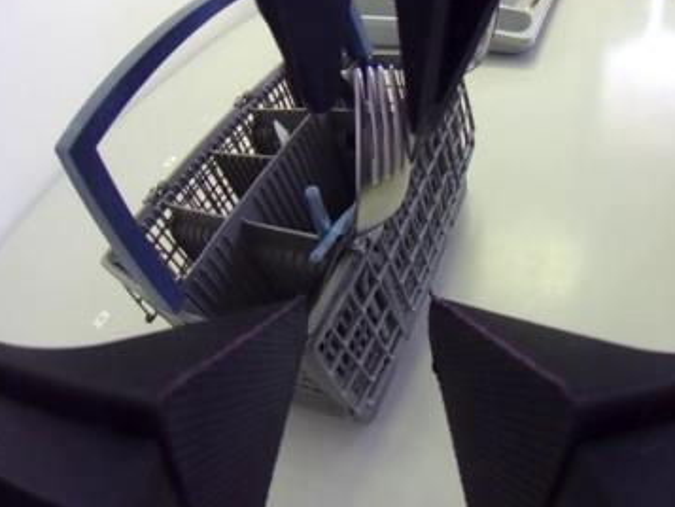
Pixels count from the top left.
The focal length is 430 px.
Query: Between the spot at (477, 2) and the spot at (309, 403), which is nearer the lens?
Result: Looks like the spot at (477, 2).
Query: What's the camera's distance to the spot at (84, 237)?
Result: The camera is 47.3 cm from the spot at (84, 237).
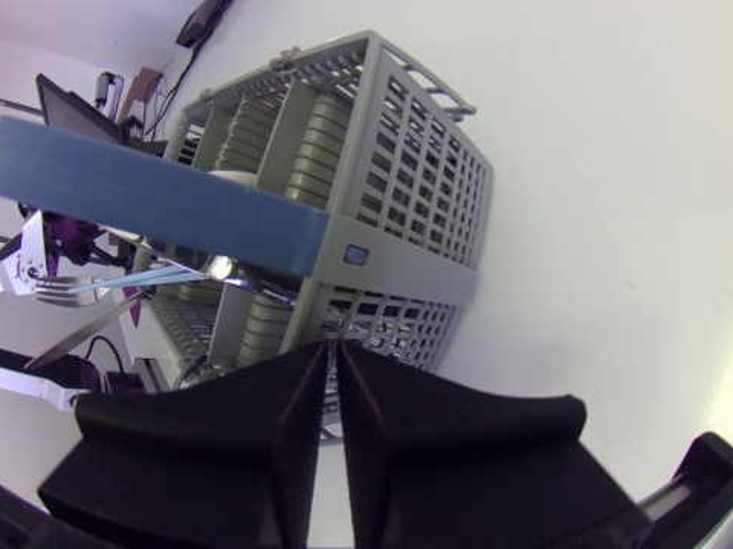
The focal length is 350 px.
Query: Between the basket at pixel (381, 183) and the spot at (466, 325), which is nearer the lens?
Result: Looks like the basket at pixel (381, 183).
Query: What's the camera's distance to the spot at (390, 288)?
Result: The camera is 12.3 cm from the spot at (390, 288).
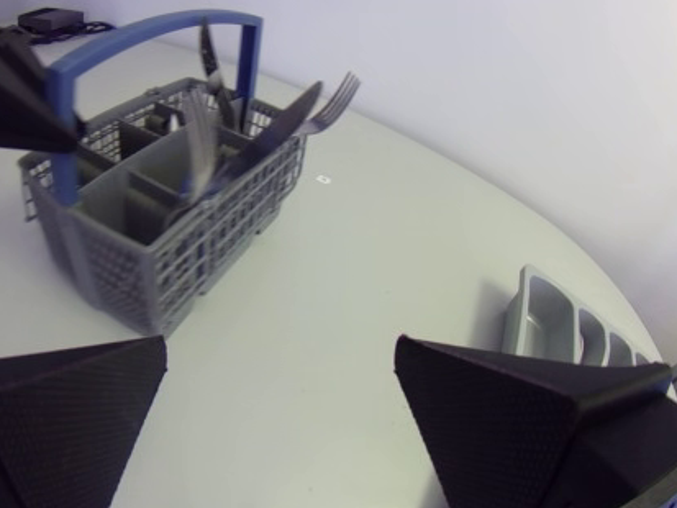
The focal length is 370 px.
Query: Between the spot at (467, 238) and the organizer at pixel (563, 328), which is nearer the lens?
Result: Looks like the organizer at pixel (563, 328).
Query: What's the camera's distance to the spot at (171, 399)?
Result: The camera is 24.2 cm from the spot at (171, 399).
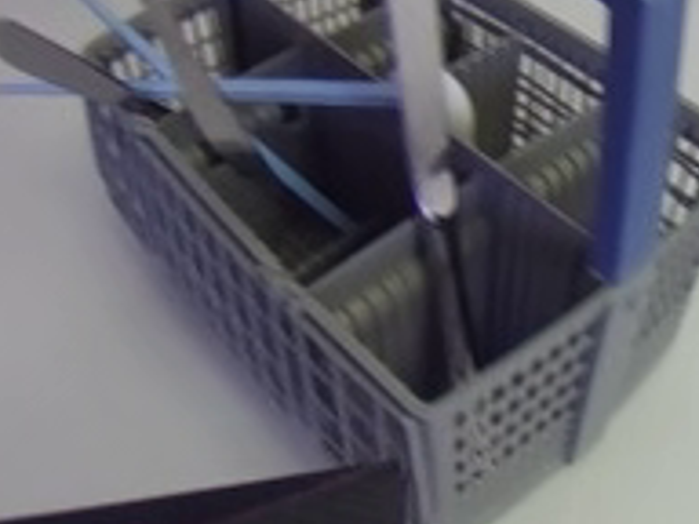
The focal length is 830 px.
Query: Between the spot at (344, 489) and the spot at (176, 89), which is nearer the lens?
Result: Looks like the spot at (344, 489).
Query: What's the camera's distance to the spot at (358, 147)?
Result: The camera is 30.9 cm from the spot at (358, 147).
